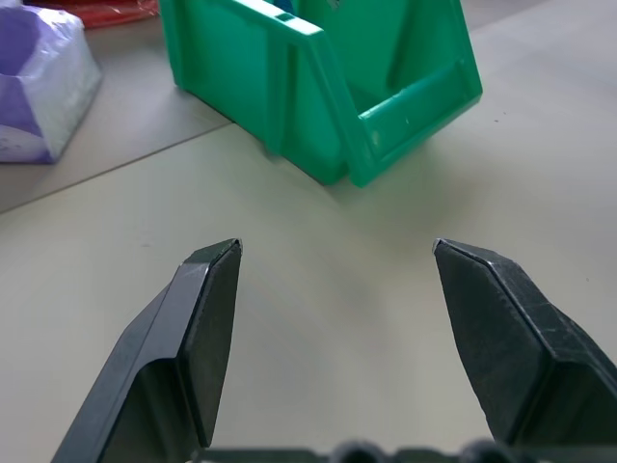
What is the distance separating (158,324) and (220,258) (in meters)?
0.02

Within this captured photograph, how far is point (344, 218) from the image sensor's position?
7.73 inches

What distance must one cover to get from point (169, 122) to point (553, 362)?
0.772 feet

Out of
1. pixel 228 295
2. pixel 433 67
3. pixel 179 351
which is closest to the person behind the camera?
pixel 179 351

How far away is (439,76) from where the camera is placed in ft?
0.67

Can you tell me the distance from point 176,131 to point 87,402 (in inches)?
7.94

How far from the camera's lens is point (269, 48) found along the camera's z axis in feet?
0.56

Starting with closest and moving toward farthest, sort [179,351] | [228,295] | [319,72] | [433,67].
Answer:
[179,351]
[228,295]
[319,72]
[433,67]

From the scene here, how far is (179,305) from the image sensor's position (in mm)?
68

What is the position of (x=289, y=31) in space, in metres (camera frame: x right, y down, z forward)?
(-0.008, -0.082, 0.154)

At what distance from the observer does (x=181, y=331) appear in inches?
2.50

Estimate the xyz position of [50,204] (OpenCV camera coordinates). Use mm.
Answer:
(-126, -14, 184)

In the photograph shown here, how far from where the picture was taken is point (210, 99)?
244mm

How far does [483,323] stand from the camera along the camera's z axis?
0.255ft

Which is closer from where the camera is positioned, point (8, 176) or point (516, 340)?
point (516, 340)

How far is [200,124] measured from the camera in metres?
0.24

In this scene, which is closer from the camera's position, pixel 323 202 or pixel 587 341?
pixel 587 341

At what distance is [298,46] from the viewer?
16.5cm

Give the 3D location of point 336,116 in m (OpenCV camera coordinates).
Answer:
(0.012, -0.050, 0.163)

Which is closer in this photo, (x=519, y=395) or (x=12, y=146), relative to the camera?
(x=519, y=395)

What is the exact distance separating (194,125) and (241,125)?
0.098 ft

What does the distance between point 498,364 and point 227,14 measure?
0.19m

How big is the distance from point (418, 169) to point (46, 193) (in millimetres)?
202
